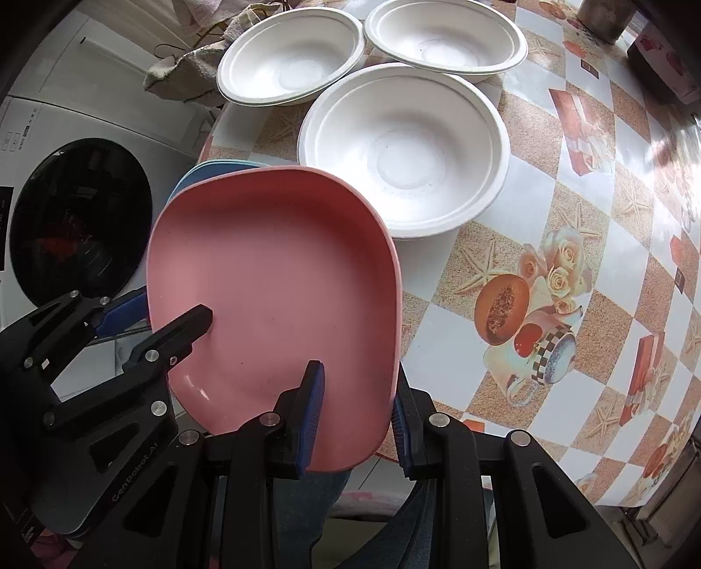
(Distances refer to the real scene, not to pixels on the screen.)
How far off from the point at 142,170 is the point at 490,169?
796mm

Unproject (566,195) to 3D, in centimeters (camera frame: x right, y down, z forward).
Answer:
(16.4, -7.8, 14.7)

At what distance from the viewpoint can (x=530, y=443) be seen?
0.197ft

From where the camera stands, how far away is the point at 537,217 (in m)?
0.155

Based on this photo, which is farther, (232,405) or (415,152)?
(415,152)

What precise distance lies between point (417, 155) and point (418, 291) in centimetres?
9.9

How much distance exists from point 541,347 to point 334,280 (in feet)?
0.527

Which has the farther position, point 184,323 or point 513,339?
point 513,339

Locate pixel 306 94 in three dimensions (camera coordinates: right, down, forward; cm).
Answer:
(-3.4, -14.9, 15.5)

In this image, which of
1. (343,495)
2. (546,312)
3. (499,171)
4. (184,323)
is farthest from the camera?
(343,495)

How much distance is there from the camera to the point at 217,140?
207 mm

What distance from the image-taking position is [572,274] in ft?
0.497

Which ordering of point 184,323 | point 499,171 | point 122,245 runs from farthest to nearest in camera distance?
point 122,245, point 499,171, point 184,323

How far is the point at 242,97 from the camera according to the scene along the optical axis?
163 mm

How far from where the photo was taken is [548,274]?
6.17 inches

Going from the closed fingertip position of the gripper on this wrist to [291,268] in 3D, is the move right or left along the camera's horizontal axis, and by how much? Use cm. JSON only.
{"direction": "left", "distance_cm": 2.8}

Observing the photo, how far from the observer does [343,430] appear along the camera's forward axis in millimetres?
112

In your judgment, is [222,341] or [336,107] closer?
[222,341]

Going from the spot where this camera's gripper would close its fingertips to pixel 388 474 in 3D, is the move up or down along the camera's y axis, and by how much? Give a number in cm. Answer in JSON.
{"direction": "down", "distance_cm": 57.1}

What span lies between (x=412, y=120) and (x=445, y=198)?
66mm

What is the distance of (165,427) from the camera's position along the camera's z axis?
0.224 ft

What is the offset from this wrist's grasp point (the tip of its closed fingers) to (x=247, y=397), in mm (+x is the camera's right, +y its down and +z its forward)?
(-57, 17, 2)

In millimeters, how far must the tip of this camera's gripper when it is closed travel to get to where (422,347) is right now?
72

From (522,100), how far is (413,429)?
25.0 cm

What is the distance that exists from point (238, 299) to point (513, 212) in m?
0.184

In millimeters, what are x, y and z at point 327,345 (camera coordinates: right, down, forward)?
(-11, 21, 120)

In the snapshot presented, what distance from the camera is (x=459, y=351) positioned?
17.6cm
